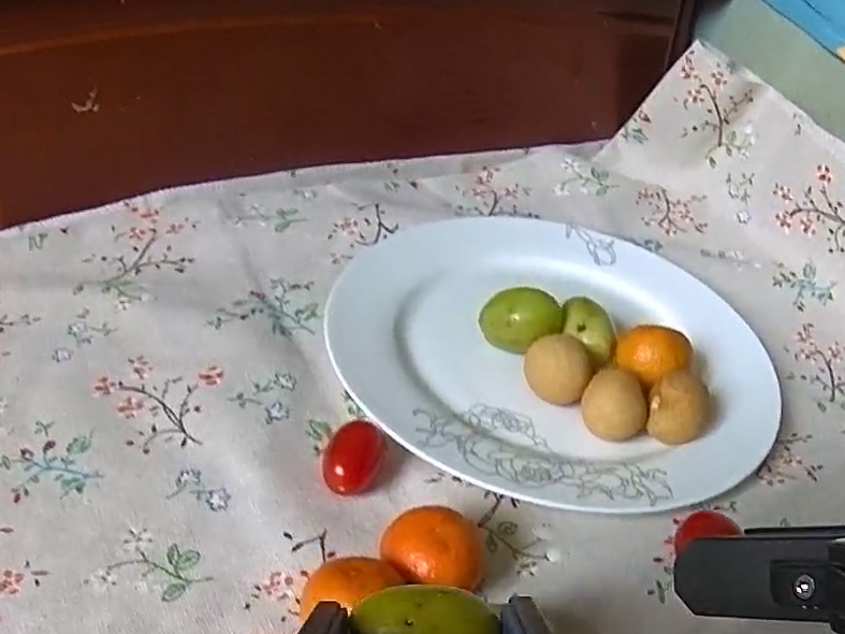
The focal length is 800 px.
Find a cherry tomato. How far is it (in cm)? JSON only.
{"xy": [354, 452], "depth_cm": 28.3}
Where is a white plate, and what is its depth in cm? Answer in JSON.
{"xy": [408, 350], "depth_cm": 34.4}
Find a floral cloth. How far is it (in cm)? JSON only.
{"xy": [2, 457], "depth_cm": 27.7}
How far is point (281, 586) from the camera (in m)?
0.255
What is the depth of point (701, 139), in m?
0.479
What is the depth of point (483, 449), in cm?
29.7
